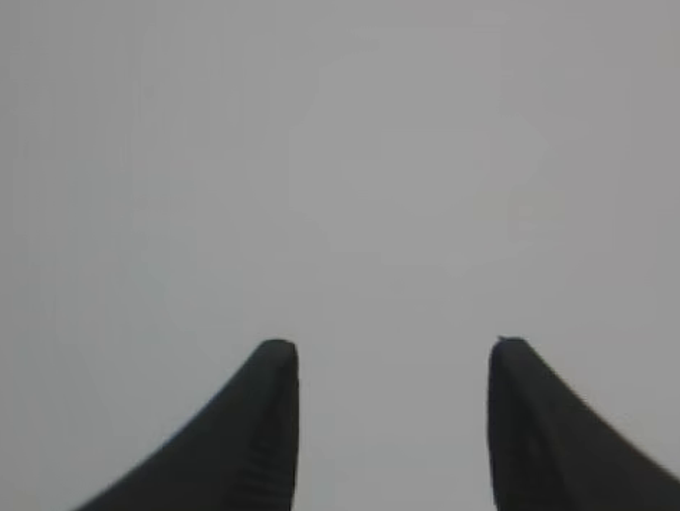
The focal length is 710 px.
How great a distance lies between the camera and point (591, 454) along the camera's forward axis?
8.3cm

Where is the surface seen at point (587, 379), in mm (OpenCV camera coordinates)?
(127, 63, 364)

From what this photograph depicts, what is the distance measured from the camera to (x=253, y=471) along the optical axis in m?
0.09

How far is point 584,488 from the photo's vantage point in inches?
2.98

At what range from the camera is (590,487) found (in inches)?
2.97

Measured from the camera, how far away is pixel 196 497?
0.251ft

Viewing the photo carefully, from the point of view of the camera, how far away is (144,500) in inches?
3.02

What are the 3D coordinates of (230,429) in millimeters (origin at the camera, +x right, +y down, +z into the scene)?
(-13, 21, 91)

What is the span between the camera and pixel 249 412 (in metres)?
0.10

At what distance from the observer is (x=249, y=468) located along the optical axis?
0.09 metres

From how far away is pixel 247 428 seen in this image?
9.2 cm
